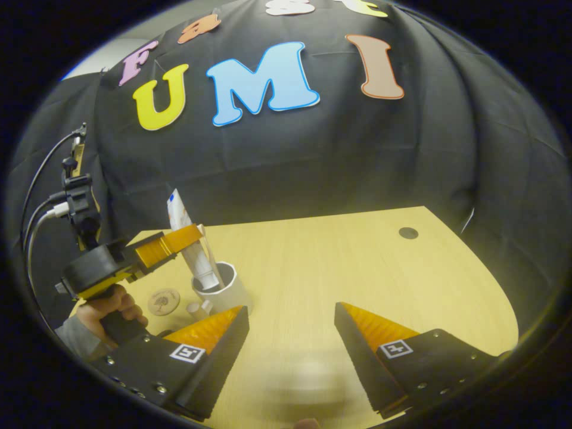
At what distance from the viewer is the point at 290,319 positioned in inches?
11.14

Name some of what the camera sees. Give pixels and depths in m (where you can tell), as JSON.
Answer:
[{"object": "cup", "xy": [221, 288], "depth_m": 0.273}, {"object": "toothbrush", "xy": [205, 247]}, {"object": "wooden desktop", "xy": [337, 268], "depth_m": 0.381}, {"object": "round coaster", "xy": [164, 301], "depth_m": 0.326}]

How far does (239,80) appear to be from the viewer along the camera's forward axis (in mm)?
463

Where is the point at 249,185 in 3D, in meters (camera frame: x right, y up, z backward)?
(-0.123, 0.112, -0.629)

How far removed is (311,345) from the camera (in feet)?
0.747

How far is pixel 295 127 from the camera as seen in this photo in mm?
514

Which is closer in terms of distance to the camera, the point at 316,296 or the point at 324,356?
the point at 324,356

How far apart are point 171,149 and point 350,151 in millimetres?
650

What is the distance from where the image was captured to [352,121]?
474 mm

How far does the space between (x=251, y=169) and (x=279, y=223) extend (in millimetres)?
220

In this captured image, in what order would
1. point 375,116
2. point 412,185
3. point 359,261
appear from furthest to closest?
point 412,185 → point 375,116 → point 359,261

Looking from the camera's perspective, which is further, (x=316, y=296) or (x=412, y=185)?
(x=412, y=185)

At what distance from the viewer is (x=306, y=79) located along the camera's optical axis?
0.431 m

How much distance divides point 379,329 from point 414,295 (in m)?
0.269

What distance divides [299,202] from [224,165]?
0.290 meters

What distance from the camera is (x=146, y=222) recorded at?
801 millimetres

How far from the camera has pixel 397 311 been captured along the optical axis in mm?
248

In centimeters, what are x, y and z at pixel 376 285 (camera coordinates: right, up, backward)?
(17.3, -15.3, -31.7)
